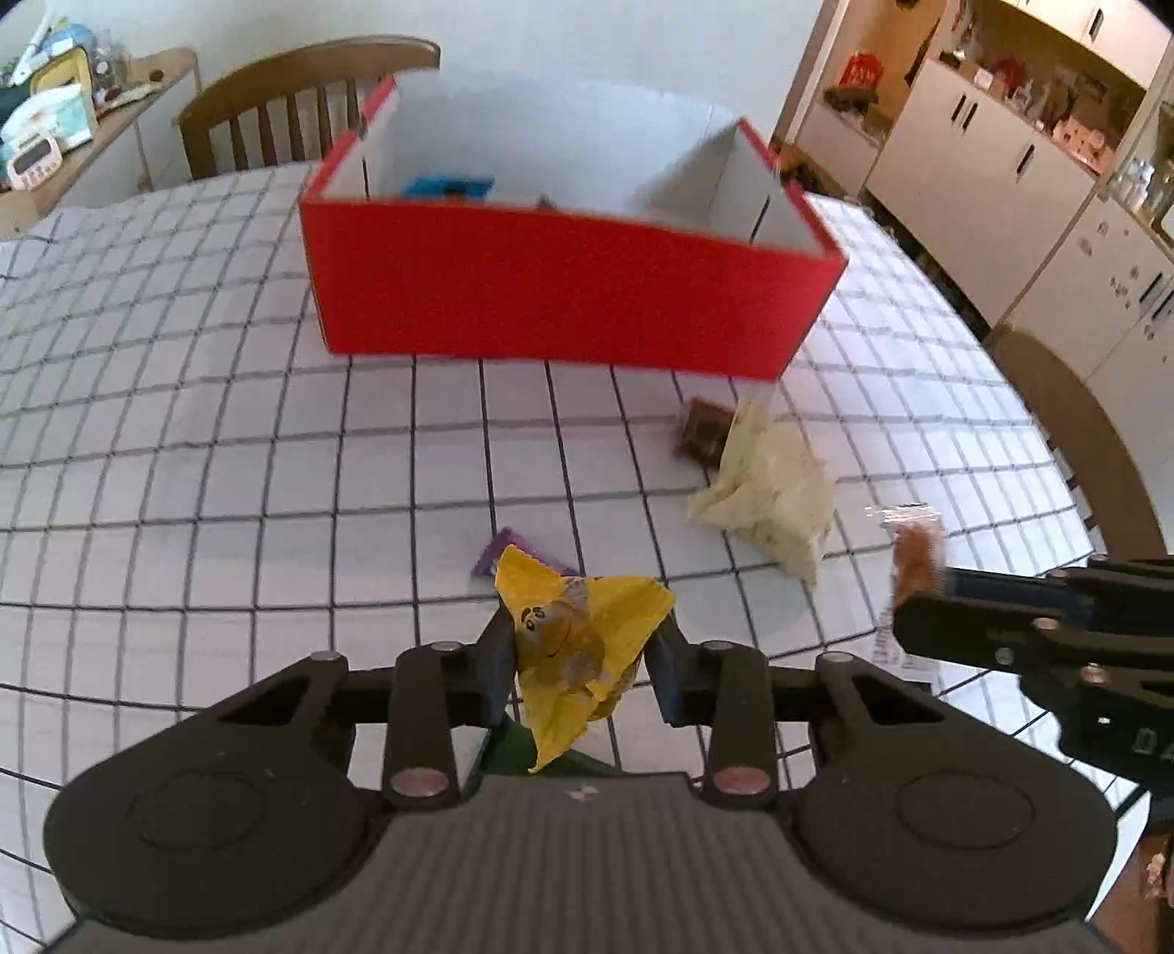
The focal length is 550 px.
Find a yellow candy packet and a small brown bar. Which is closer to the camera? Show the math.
Yellow candy packet: pixel (580, 646), depth ~ 13.2 cm
Small brown bar: pixel (704, 425), depth ~ 27.8 cm
Comparison: 13.2 < 27.8
Answer: yellow candy packet
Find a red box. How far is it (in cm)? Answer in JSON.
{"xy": [565, 293], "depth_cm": 26.4}
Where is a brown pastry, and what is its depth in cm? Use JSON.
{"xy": [913, 554], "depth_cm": 14.9}
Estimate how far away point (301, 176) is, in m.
0.394
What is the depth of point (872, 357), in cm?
38.3
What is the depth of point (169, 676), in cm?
18.4
